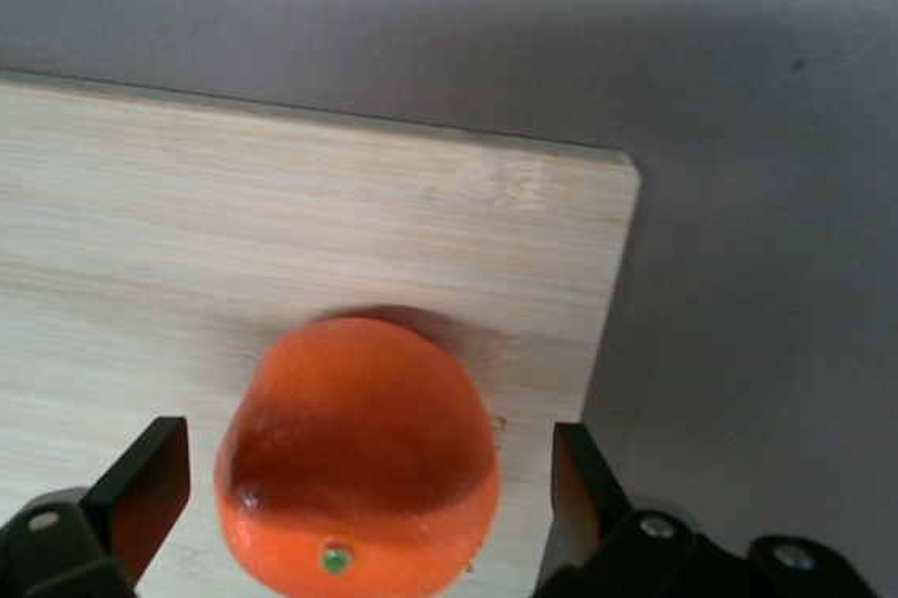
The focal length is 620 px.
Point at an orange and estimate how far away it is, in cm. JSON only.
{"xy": [359, 463], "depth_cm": 13.8}
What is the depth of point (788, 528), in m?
0.21
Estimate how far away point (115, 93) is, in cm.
17.6
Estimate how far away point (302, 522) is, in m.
0.14
